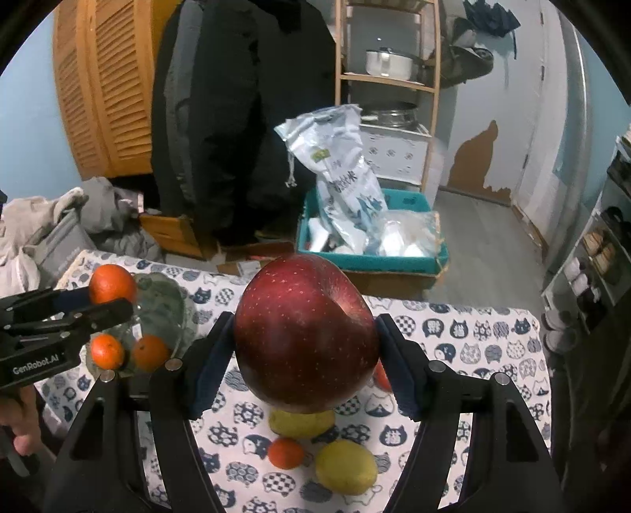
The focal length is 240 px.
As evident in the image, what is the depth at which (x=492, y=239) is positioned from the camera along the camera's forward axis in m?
1.081

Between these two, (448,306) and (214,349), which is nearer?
(214,349)

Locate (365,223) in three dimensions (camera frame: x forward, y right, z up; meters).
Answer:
(0.559, 0.143, 0.076)

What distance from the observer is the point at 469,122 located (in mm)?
1082

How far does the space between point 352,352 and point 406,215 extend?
48.1cm

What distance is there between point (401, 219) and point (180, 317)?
19.69 inches

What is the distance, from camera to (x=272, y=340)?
0.090 m

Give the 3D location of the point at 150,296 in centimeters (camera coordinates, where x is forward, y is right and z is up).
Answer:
(42.2, -31.7, -8.4)

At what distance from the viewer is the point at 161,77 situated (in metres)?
0.446

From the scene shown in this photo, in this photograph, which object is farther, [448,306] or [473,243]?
[473,243]

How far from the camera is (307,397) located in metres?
0.089

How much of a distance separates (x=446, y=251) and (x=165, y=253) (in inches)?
44.56

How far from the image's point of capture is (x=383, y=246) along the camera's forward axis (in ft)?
1.753

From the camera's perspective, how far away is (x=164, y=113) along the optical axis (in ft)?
1.614

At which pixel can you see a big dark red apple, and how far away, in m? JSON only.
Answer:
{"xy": [306, 336], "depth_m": 0.088}

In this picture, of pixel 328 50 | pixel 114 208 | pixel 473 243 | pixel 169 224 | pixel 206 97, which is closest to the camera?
pixel 206 97

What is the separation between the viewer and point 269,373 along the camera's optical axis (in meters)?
0.090

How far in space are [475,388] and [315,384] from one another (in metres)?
0.063

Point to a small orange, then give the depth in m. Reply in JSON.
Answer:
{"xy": [286, 453], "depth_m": 0.215}
